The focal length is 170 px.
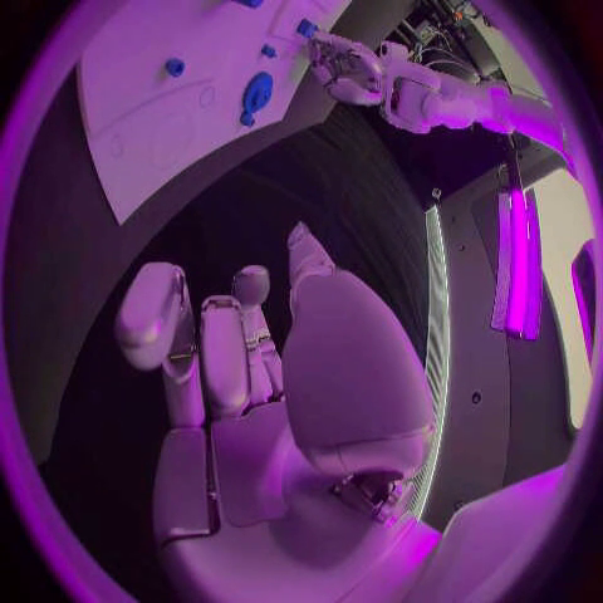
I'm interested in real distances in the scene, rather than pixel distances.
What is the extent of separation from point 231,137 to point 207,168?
6.3 cm

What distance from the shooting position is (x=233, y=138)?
0.239 meters

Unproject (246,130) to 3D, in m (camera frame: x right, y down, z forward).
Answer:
(-0.099, -0.263, 0.255)

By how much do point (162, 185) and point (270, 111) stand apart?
0.253 metres

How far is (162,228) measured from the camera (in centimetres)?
22.5

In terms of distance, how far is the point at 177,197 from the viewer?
0.730 ft

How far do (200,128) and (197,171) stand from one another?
7.7 cm

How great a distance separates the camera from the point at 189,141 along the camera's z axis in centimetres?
16.0

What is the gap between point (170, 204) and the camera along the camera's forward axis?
0.213 metres

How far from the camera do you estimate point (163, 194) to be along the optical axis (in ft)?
0.606

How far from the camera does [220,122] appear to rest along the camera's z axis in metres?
0.183

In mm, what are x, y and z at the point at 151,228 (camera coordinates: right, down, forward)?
(-235, -92, 201)

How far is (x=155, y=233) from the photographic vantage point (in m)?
0.216

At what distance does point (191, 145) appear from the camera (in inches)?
6.64

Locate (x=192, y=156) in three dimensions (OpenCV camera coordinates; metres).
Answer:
(-0.156, -0.171, 0.188)
